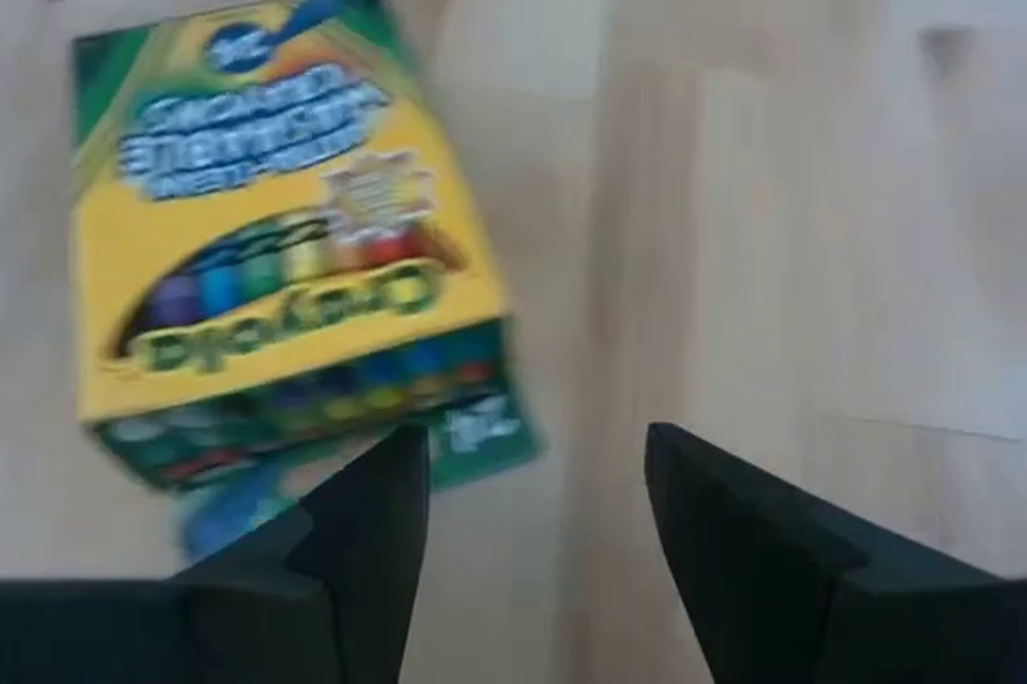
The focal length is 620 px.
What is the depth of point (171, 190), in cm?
11.8
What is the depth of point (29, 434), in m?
0.122
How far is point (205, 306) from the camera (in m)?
0.107
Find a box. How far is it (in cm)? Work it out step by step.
Location: (291, 300)
Opposite edges: (75, 274), (469, 197)
Apparent size = sqrt((469 - 75)**2 + (274 - 197)**2) = 401 px
True size ~ 7.2 cm
Depth = focal length * true size / apparent size = 620 * 7.2 / 401 = 11.1 cm
